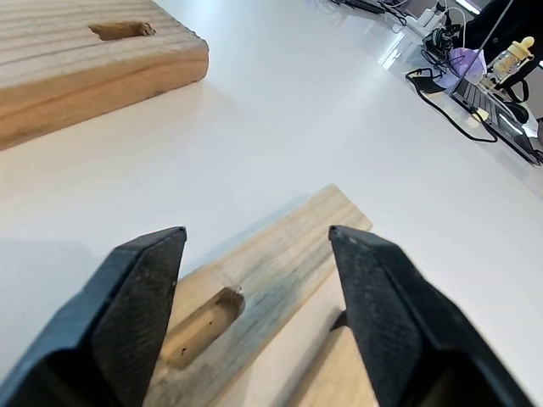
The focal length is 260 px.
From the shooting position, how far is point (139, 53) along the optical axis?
158 mm

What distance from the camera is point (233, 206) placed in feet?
0.510

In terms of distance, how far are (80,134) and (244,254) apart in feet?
0.390

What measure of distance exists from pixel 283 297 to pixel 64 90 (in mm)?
151

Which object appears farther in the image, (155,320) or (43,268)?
(43,268)

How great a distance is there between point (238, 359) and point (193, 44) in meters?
0.204

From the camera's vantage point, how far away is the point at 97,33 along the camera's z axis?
160 millimetres

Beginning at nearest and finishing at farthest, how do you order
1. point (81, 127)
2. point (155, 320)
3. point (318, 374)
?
point (155, 320)
point (318, 374)
point (81, 127)

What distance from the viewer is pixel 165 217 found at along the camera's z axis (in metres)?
0.136

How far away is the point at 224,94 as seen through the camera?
0.218 m

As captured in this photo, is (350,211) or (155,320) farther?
(350,211)

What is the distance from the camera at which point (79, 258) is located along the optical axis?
112 mm

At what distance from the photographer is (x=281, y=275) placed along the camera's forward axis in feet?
0.379

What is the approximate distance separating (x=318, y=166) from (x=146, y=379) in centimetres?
18.2

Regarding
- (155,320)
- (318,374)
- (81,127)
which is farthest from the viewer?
(81,127)

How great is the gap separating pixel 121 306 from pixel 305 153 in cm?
18.3

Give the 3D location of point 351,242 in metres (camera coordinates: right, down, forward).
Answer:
(0.027, 0.007, 0.081)

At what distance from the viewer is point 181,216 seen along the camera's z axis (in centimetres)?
13.9

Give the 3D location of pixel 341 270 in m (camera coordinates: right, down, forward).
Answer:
(0.026, 0.018, 0.090)

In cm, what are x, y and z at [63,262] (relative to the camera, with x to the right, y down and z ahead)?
(-8.6, 1.9, 10.9)

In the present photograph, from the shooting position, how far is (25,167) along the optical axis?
0.124m

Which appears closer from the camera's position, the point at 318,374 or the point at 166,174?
the point at 318,374

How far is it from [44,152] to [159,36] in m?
0.108
